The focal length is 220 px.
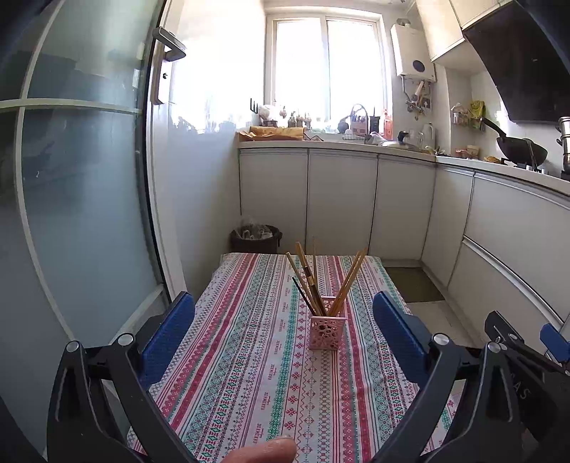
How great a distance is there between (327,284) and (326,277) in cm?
4.0

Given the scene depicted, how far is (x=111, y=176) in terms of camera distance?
10.53 inches

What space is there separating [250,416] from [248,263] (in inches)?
21.90

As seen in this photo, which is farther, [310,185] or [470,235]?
[310,185]

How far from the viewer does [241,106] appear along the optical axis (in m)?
1.153

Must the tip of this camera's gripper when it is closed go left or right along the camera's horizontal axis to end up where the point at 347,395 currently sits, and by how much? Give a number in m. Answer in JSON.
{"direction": "right", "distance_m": 0.115}

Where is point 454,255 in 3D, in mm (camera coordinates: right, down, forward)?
(888, 115, 902)

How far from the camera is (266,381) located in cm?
35.1

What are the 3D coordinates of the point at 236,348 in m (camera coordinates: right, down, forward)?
(-0.108, 0.255, 0.429)

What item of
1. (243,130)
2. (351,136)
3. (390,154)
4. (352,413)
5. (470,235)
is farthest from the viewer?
(351,136)

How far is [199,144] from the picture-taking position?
2.435 feet

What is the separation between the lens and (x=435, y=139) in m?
1.374

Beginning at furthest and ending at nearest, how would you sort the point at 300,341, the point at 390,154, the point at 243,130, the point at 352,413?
the point at 243,130 > the point at 390,154 > the point at 300,341 > the point at 352,413

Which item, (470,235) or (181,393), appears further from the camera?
(470,235)

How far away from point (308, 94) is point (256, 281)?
1.668 metres

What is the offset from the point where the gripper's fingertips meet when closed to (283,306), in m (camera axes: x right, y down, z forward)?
(-0.003, 0.164, 0.444)

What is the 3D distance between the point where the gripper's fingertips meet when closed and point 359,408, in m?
0.340

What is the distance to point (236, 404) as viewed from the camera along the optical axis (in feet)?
0.969

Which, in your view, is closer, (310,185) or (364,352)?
(364,352)

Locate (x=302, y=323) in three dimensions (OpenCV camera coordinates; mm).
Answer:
(44, 224, 515)

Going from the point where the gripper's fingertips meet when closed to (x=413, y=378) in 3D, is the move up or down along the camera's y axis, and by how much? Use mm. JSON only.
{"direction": "down", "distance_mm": 18}

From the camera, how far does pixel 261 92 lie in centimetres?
155.9

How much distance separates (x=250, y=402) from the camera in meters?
0.301

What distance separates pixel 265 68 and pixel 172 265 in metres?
1.891

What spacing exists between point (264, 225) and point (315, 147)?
528 mm

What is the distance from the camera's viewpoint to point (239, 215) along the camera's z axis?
4.270ft

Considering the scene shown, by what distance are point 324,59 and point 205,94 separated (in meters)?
1.433
